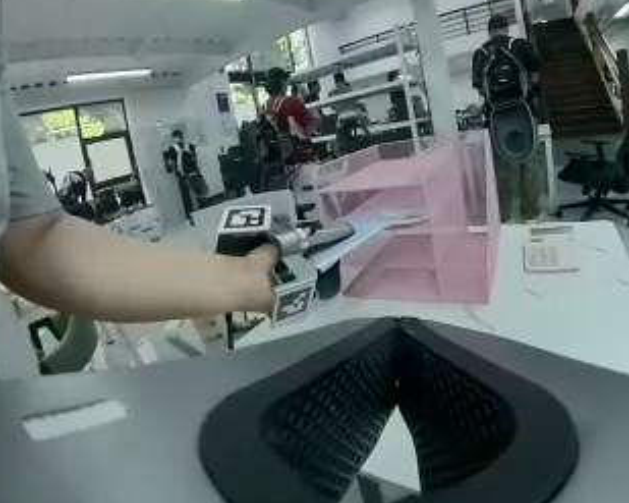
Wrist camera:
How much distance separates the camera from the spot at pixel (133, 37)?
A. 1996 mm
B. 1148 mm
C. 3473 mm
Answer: C. 3473 mm
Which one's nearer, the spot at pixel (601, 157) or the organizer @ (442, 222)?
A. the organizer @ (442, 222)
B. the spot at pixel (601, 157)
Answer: A. the organizer @ (442, 222)
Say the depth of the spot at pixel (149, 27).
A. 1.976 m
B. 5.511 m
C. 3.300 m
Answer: C. 3.300 m
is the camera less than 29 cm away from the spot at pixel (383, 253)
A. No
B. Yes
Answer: A. No
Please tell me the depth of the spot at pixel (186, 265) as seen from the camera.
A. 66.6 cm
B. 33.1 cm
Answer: B. 33.1 cm
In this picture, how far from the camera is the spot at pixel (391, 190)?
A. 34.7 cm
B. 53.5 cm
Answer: B. 53.5 cm
